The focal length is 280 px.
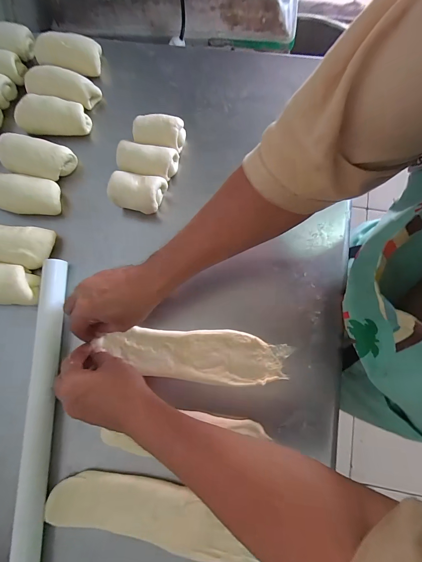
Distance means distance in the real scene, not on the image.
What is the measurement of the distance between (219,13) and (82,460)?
86.5 cm

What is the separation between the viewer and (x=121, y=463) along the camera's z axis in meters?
0.371

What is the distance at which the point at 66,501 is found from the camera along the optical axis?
351 millimetres

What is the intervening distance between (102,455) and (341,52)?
49.9 cm

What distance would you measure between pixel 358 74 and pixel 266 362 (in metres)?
0.316

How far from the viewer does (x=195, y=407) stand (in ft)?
1.609

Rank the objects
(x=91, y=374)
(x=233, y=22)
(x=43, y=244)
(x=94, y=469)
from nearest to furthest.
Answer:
(x=91, y=374) → (x=94, y=469) → (x=43, y=244) → (x=233, y=22)

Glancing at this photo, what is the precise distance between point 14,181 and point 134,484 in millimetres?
459

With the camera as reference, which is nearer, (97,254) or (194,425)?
(194,425)

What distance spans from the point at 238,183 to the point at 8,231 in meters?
0.349

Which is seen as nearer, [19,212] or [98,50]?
[19,212]

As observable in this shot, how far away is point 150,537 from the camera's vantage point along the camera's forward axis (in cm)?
33.9

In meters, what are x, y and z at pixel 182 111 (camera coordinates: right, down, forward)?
(-0.049, -0.290, 0.480)

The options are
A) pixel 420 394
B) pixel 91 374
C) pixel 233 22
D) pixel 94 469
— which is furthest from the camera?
pixel 233 22

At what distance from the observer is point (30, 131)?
465 millimetres

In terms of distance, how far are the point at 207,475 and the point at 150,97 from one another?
1.872 ft

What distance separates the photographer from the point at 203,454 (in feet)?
0.804

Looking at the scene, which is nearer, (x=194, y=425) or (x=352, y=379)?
(x=194, y=425)

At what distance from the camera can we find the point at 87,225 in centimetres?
44.4

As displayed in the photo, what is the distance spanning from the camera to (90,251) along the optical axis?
43.9 cm

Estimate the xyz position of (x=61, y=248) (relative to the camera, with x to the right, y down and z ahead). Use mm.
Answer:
(-233, -50, 438)

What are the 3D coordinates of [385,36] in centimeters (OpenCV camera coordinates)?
(11.1, -15.6, 17.9)

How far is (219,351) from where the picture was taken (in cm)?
38.2
